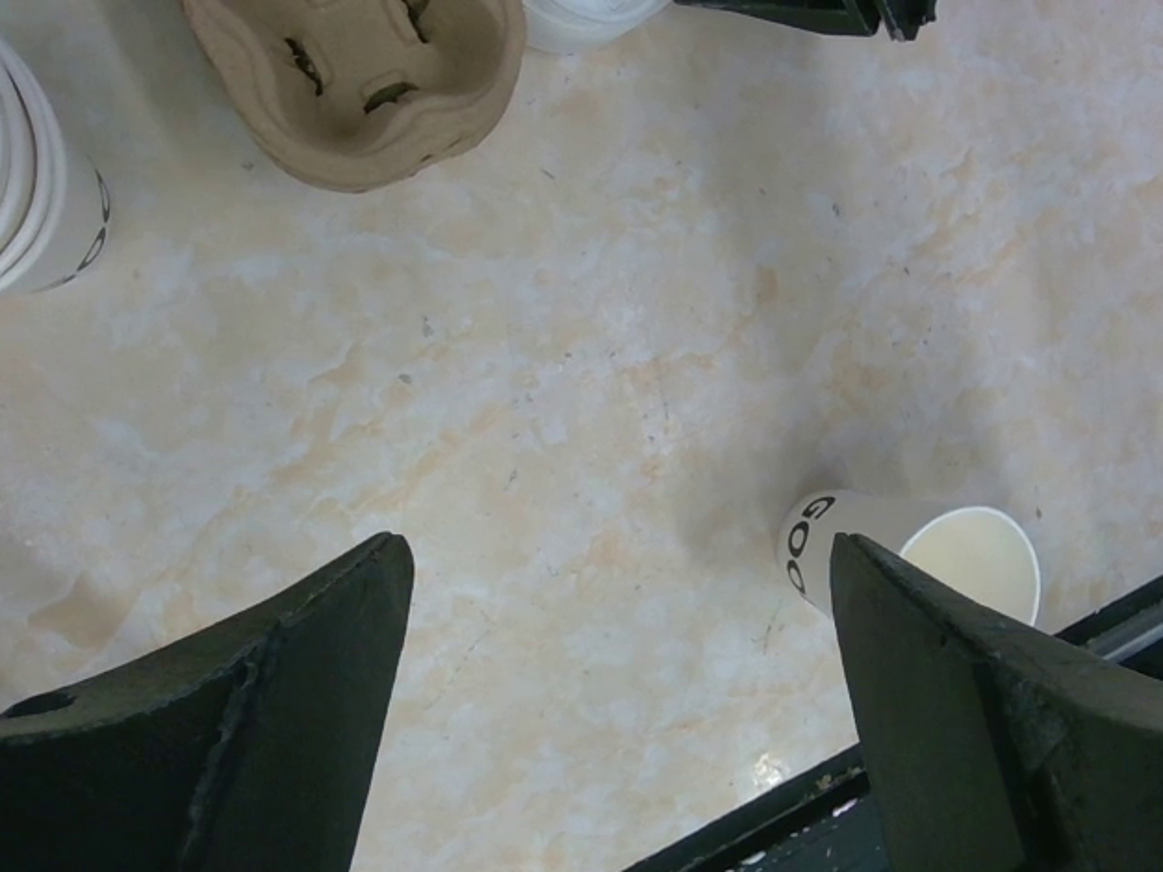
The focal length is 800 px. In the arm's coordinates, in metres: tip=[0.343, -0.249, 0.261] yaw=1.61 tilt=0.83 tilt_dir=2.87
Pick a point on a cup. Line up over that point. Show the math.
Cup: at (961, 542)
Where the gripper would land: (451, 441)
Gap right in the picture ≈ 0.230 m
Gap up in the picture ≈ -0.047 m
Picture right, in the arm's axes = (cos(yaw), sin(yaw)) = (cos(1.61), sin(1.61)) = (-0.039, 0.999)
Picture up, in the arm's axes = (-sin(yaw), cos(yaw)) = (-0.999, -0.039)
Move = gap right * picture right + gap up * picture up = 0.230 * (-0.039, 0.999) + (-0.047) * (-0.999, -0.039) = (0.038, 0.232) m
New position = tip + move = (0.343, -0.249) + (0.038, 0.232) = (0.381, -0.017) m
Distance to move = sqrt(0.038^2 + 0.232^2) = 0.235 m
Lined up before the move (within 0.02 m)? 0.235 >= 0.02, so no
